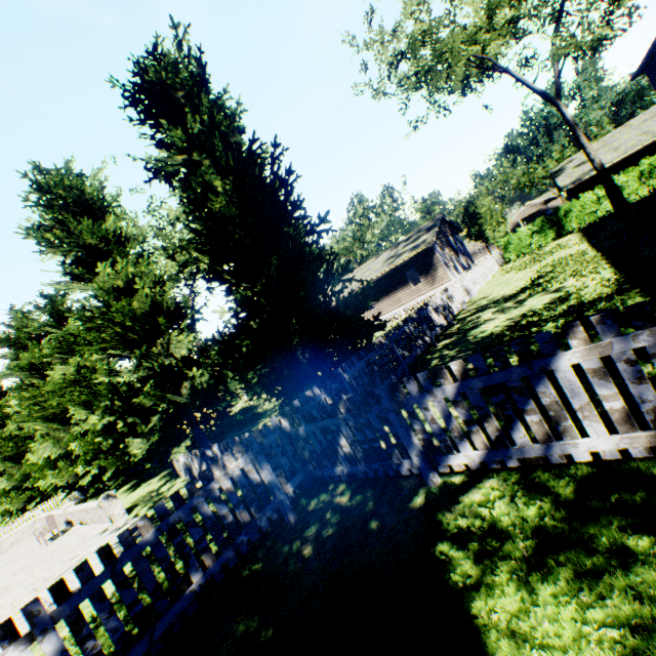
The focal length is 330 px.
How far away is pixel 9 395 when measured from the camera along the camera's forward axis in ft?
85.7

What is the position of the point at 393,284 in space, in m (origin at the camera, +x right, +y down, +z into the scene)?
(5.75, -3.85, 28.98)

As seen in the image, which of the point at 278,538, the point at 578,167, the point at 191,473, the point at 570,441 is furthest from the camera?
the point at 578,167

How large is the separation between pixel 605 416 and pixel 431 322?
8.53m

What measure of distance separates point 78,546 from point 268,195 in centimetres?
1261

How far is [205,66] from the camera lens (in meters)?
9.70

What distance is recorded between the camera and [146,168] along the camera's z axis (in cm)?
954

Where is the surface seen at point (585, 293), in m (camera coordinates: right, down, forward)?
(6.32, -0.84, 8.04)

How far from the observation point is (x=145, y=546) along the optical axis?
365 centimetres

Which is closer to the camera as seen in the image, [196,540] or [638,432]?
[638,432]

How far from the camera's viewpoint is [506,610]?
2213 mm

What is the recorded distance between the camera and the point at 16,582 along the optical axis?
10359 mm

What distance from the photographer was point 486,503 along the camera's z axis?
3285 mm

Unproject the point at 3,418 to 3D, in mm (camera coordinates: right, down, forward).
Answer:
(-24742, 6918, 25016)

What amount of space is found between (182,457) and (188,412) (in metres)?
3.15

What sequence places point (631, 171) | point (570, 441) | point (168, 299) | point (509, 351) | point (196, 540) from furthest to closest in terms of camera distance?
point (631, 171) → point (168, 299) → point (509, 351) → point (196, 540) → point (570, 441)

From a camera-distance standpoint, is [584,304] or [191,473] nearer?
[584,304]

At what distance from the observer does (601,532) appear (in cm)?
240

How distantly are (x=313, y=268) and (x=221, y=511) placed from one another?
5.39m

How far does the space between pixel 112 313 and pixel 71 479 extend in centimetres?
1192

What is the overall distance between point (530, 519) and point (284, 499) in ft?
11.1

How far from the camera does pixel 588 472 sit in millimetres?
2908
